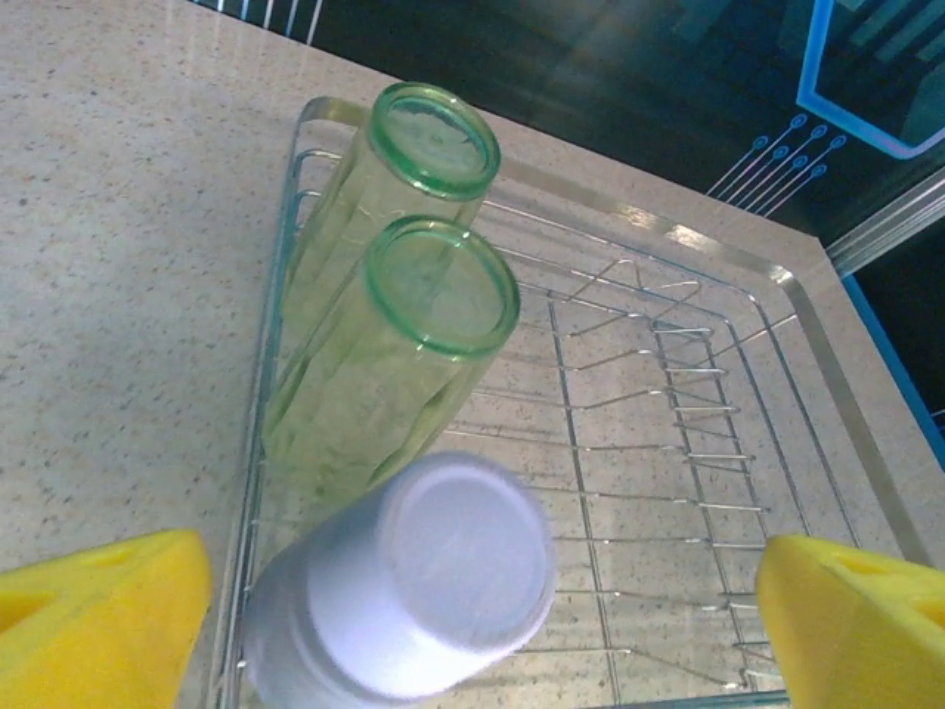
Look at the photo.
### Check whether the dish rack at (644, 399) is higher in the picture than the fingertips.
Yes.

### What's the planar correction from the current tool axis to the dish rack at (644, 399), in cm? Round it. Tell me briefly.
Shift 13cm to the right and 18cm down.

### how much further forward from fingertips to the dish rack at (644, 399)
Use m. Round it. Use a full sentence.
The axial distance from the jaws to the dish rack at (644, 399) is 0.34m.

